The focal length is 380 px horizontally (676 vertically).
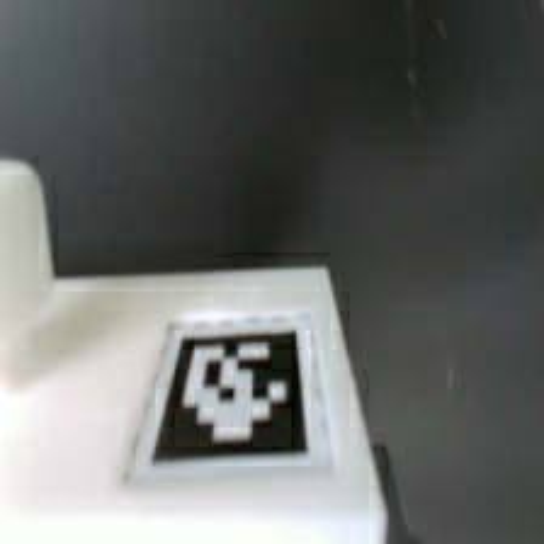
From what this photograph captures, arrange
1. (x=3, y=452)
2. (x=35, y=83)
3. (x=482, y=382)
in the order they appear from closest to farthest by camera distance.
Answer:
(x=3, y=452) < (x=35, y=83) < (x=482, y=382)

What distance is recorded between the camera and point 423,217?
0.379 feet

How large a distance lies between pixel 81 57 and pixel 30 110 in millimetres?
17

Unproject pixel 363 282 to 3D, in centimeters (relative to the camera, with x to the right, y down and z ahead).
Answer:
(2.7, 0.3, 11.9)

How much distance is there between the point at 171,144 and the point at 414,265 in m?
0.075

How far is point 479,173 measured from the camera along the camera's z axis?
114mm

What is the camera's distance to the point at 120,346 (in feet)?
0.249

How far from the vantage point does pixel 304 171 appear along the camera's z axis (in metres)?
0.112

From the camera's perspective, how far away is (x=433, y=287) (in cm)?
12.0

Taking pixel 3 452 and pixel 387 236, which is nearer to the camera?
pixel 3 452

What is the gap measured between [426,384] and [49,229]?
0.393 ft

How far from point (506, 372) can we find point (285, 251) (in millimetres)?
76

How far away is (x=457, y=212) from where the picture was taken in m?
0.116

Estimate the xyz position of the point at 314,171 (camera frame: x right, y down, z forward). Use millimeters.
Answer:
(11, -16, 112)

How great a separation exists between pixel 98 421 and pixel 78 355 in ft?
0.053

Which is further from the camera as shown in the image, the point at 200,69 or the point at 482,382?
the point at 482,382

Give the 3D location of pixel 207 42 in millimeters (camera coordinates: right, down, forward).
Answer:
(-19, -34, 105)

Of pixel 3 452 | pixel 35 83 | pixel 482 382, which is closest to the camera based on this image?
pixel 3 452

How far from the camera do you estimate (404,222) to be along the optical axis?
0.116 metres

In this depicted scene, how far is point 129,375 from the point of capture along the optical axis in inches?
2.72

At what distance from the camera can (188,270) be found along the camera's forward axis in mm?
117

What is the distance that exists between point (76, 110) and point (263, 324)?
0.067m

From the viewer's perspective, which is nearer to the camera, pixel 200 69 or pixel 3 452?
pixel 3 452
